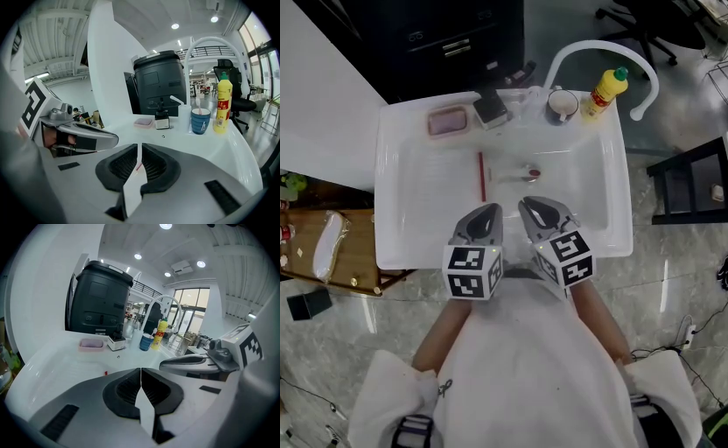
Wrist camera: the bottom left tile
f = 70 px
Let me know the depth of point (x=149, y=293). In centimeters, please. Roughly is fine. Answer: Around 516cm.
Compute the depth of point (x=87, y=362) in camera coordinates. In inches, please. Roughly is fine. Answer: I'd say 10in.
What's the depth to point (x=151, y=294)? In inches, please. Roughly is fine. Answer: It's about 206in away.
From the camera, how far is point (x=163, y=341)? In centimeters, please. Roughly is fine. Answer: It's 259cm away.
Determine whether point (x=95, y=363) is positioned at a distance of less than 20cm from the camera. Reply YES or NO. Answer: NO.
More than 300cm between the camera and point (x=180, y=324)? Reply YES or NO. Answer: YES.
